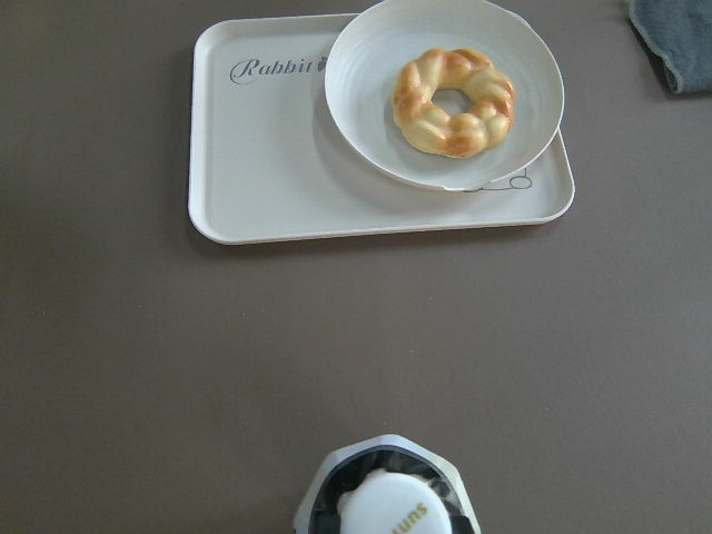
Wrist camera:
Operator: The tray seen at (267, 167) is how far from the camera?
Robot: Around 42.6cm.
Operator: Point (238, 191) is how far from the camera?
Robot: Around 41.7cm.
Operator: The cap seen at (384, 507) is how far from the camera?
Robot: Around 16.9cm.
Operator: Point (624, 318) is how far from the camera?
Robot: Around 38.8cm.
Operator: Point (298, 41) is how far from the camera?
Robot: Around 47.4cm.
Operator: Point (632, 231) is how far from the camera?
Robot: Around 41.4cm.
